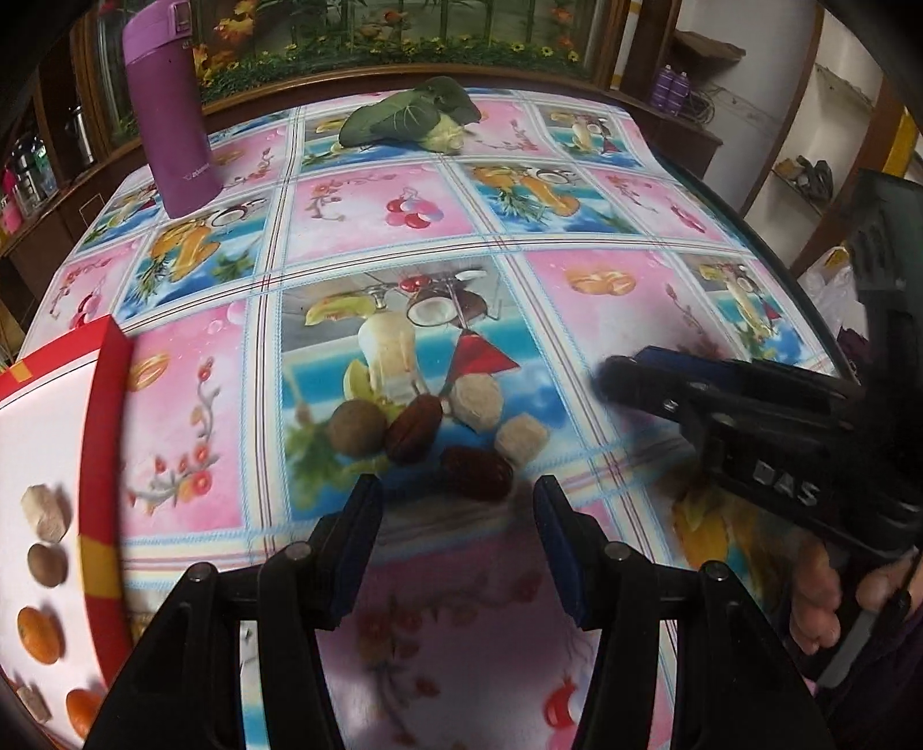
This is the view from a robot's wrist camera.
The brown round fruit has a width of 2 centimetres.
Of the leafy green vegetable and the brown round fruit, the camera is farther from the leafy green vegetable.
